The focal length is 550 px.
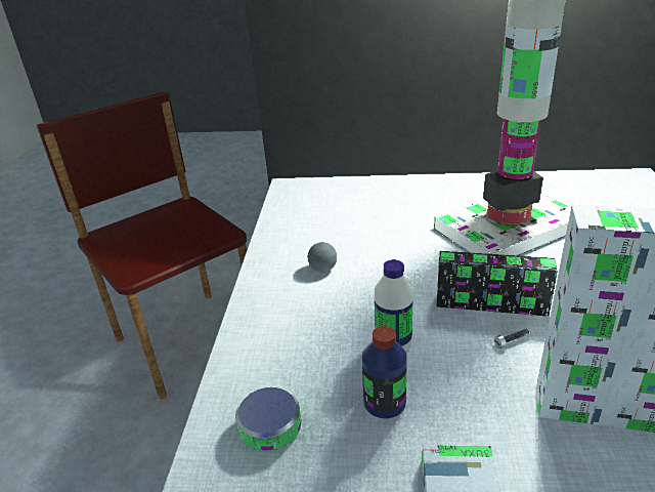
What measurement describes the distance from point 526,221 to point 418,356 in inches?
16.49

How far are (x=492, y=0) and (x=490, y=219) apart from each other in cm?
46.1

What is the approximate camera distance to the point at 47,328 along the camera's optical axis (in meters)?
2.187

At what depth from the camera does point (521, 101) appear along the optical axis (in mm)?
957

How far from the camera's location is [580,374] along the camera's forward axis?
0.681m

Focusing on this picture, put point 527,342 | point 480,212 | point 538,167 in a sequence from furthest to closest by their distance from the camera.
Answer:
1. point 538,167
2. point 480,212
3. point 527,342

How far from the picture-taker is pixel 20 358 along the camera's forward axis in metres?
2.049

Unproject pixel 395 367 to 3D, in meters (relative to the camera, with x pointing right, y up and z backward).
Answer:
(0.087, -0.154, -0.705)

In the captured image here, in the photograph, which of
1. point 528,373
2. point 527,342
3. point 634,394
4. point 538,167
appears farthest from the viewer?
point 538,167

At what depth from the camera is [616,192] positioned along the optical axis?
4.066 feet

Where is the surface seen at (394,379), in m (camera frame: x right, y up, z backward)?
(0.086, -0.172, -0.713)

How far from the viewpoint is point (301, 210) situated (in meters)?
1.260

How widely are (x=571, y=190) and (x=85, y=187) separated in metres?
1.446

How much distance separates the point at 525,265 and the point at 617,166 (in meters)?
0.641

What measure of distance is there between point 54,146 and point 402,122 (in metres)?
1.070

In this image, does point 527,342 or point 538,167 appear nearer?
point 527,342

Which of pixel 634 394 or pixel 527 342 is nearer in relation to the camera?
pixel 634 394

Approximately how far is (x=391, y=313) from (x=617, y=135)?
835 mm

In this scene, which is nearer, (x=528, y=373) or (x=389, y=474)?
(x=389, y=474)

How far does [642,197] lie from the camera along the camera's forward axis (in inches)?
47.74

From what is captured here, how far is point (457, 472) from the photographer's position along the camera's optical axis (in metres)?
0.641

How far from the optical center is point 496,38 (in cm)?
119.5

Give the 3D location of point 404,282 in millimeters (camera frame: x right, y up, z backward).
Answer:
(112, -53, -802)
